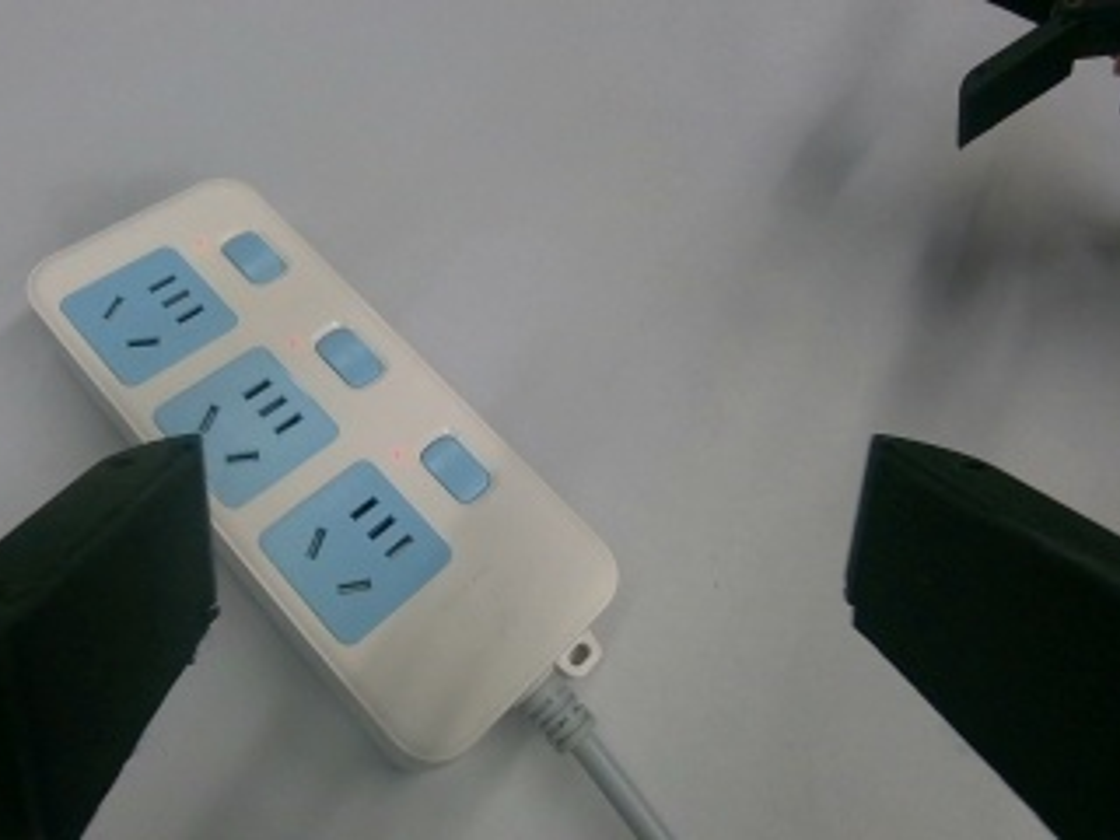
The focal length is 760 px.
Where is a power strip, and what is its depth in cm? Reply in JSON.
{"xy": [491, 614], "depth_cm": 17.8}
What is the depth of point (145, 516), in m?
0.08
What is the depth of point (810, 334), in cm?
27.6
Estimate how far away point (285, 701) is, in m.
0.19
